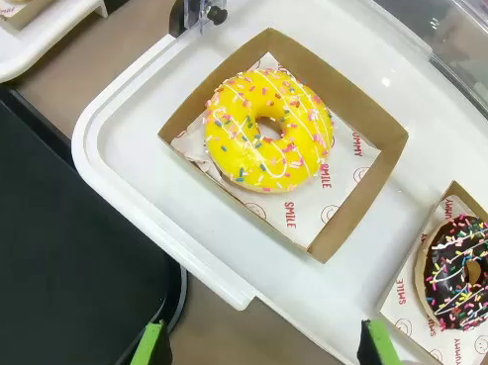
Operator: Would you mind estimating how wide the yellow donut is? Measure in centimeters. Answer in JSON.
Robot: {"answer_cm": 9}
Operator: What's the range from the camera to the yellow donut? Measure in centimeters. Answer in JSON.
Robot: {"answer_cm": 23}
